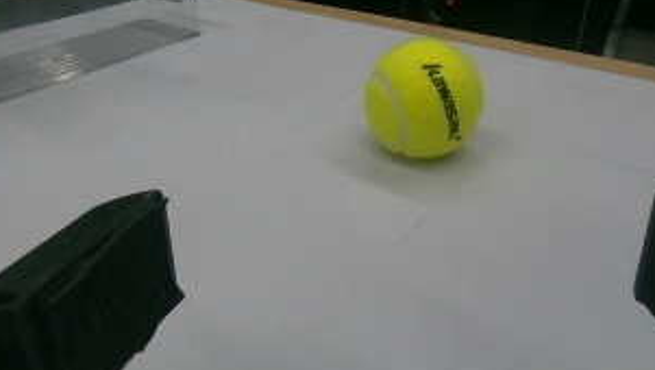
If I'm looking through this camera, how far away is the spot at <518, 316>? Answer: 0.181 meters.
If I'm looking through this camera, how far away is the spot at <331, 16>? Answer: 0.565 meters.
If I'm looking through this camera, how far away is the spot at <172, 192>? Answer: 0.260 meters.
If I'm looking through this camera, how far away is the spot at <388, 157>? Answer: 0.282 meters.
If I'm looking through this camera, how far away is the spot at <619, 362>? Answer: 0.162 meters.
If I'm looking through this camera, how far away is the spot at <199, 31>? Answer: 0.486 meters.
